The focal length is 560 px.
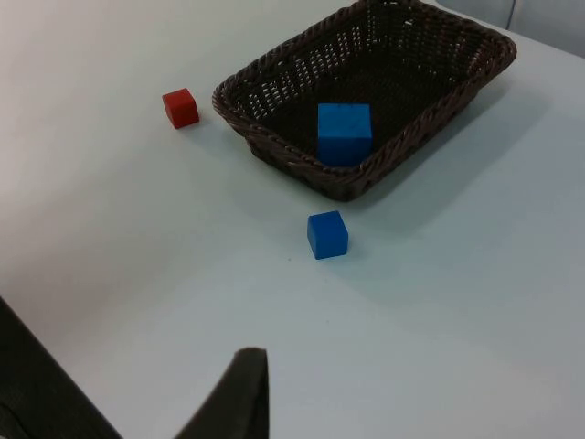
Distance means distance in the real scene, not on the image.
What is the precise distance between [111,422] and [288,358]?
13.6 centimetres

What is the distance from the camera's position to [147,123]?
638 millimetres

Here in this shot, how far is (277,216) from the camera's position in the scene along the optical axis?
53.4 cm

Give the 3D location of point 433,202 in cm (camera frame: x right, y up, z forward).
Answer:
(13.8, 3.2, 54.0)

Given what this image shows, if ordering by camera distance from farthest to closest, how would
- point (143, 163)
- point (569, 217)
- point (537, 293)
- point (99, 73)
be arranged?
1. point (99, 73)
2. point (143, 163)
3. point (569, 217)
4. point (537, 293)

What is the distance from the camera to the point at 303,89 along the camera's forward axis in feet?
2.068

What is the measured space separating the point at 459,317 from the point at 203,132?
0.343 metres

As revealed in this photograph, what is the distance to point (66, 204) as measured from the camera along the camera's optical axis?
55.2cm

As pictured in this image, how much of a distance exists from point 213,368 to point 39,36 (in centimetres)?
58.6

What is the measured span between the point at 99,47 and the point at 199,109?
208mm

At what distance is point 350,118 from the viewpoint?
524mm

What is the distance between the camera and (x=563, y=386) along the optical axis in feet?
1.349

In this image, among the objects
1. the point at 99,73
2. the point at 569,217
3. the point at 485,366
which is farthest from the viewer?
the point at 99,73

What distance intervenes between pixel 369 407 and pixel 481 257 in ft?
0.580

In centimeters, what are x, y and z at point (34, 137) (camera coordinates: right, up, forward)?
(-28.5, 10.9, 62.4)

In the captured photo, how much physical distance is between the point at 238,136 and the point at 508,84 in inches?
12.93

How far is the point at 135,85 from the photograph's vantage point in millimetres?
688

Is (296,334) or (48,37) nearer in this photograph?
(296,334)

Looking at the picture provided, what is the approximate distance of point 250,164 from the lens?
1.924ft

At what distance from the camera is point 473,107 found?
639 mm

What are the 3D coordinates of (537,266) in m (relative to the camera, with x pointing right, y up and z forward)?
(0.212, -0.027, 0.486)

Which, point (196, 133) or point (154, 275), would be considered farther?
point (196, 133)
